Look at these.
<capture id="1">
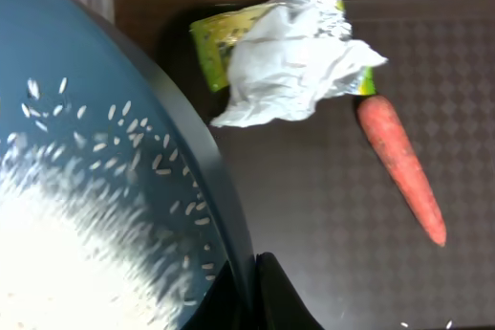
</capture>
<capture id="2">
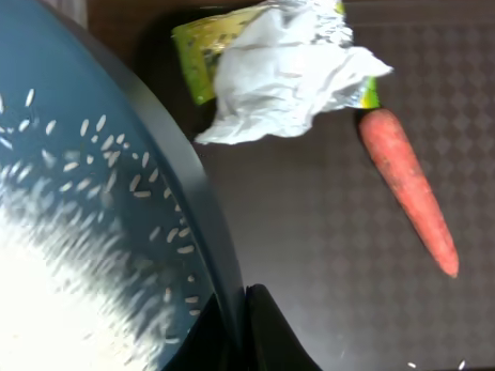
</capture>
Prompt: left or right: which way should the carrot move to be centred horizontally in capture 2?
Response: left

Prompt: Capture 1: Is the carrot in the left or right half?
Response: right

